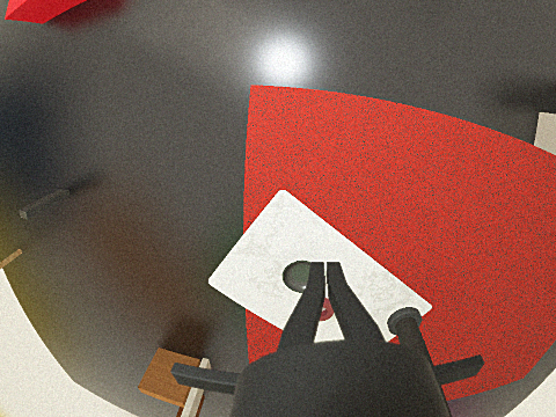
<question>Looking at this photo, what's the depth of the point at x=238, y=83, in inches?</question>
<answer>Approximately 40.9 inches.</answer>
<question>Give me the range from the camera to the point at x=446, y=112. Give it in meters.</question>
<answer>Approximately 0.941 meters.</answer>
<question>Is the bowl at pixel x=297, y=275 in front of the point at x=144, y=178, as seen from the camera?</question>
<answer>yes</answer>
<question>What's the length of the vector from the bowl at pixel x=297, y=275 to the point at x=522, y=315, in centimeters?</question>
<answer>Close to 80.4 centimeters.</answer>
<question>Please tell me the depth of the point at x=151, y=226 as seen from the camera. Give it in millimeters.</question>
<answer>1379 millimeters.</answer>
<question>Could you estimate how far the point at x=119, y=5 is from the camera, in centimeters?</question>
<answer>91.9 centimeters from the camera.</answer>
